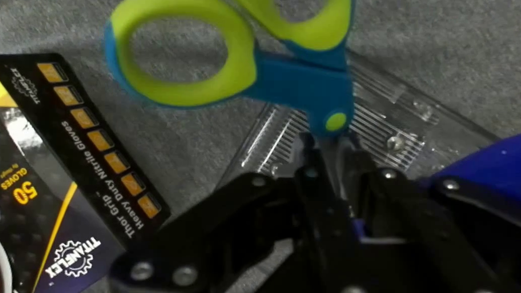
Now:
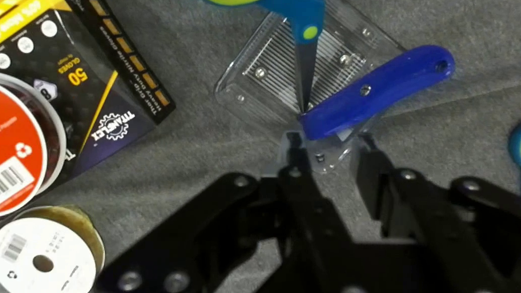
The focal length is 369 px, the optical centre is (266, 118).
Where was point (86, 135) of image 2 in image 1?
[39, 271]
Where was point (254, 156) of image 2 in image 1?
hidden
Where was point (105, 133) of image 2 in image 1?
[63, 268]
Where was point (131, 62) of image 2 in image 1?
[105, 163]
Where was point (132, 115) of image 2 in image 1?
[97, 243]
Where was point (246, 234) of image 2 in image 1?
on the gripper
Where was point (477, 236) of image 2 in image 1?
on the gripper
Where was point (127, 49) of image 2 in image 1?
[103, 145]
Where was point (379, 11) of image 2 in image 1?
[437, 74]
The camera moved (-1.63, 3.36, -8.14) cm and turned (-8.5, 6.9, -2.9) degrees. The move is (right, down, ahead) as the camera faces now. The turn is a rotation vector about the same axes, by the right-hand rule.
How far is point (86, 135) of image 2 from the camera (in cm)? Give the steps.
Same point in image 1: (39, 271)
Lens distortion: small
With the camera's turn undone = (39, 271) rotated by (8.5, -6.9, 2.9) degrees = (-21, 207)
Shift in x = -21 − 86 = -107 px
Pixels from centre = -21 − 266 = -287 px
Depth = (focal length × move right − pixels from centre × move ahead) ÷ shift = (369 × (-1.63) − (-287) × (-8.14)) ÷ (-107) = (-601.47 − 2336.18) ÷ (-107) = -2937.65 ÷ (-107) = 27.5 cm
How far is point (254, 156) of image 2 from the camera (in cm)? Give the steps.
Same point in image 1: hidden, so can't triangulate
Estimated depth ≈ 33.9 cm
